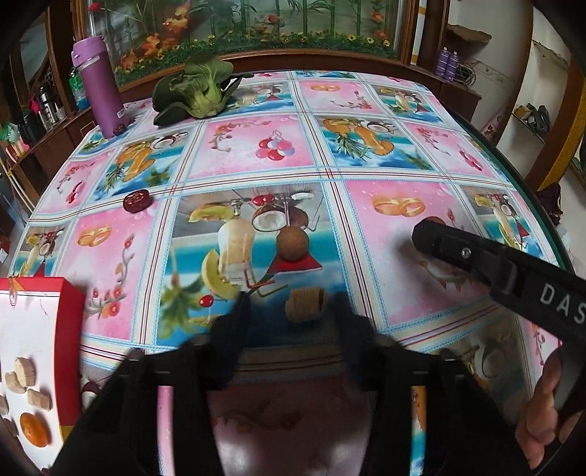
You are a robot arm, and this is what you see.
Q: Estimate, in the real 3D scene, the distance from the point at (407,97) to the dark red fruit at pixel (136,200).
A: Close to 48.0 centimeters.
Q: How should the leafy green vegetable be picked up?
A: Grip it gently around its firm base so the leaves don't get crushed or torn.
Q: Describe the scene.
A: A dark gripper reaches over a table covered with a colourful printed cloth, where a few small round or wrinkled brown items and a small tan block lie. A leafy green vegetable and a purple bottle stand toward the back, and a red-edged box with a white inside holds small pieces at the left. Part of a person's hand shows at the right edge.
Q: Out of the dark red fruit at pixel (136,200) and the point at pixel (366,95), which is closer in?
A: The dark red fruit sits closer.
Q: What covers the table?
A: A colourful fruit-and-flower print cloth
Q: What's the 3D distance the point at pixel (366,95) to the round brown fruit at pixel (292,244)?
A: The distance is about 35.8 centimeters.
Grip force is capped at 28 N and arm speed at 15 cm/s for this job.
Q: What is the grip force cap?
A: The grip force is capped at 28 N.
